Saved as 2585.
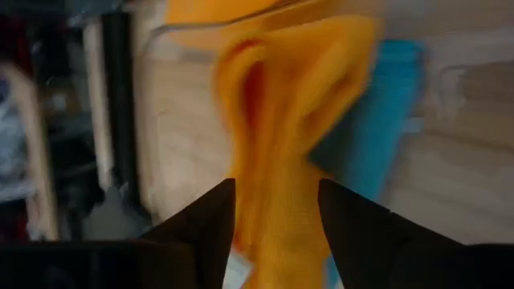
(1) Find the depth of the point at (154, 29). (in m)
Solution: Its depth is about 0.324 m.
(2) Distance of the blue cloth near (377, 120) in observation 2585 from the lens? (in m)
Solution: About 0.155 m from the camera.
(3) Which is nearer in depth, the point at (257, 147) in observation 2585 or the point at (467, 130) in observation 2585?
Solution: Going with the point at (257, 147) in observation 2585.
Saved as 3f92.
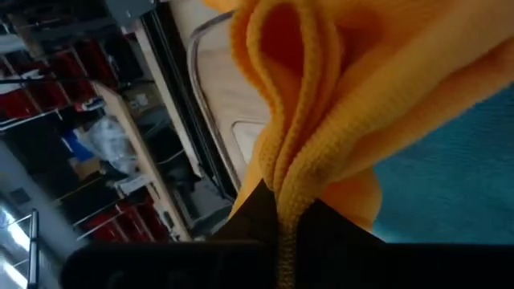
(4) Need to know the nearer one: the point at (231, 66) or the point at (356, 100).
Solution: Should be the point at (356, 100).
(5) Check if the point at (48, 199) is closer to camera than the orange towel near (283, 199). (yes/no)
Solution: no
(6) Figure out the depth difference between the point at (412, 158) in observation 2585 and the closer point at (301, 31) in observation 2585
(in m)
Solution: By about 0.056 m.
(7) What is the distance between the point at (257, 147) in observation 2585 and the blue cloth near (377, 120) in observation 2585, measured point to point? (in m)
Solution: My estimate is 0.085 m.
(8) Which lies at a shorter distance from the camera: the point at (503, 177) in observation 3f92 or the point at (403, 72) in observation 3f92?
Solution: Should be the point at (403, 72) in observation 3f92.
